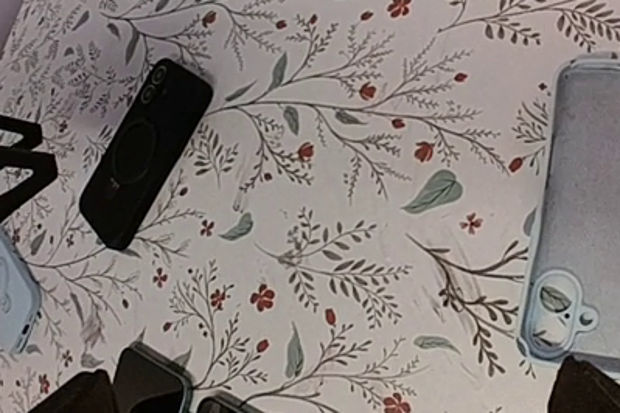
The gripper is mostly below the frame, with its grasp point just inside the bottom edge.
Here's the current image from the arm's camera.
Say whether the arm needs to shift left or right to align with the black phone located at [153, 137]. Use a full sentence. In this image, the black phone located at [153, 137] sits on the gripper's left.
What is the projected distance from the fingertips to the black phone located at [153, 137] along the approach direction, in inches? Use a full sentence. The approach-axis offset between the TCP and the black phone located at [153, 137] is 11 in.
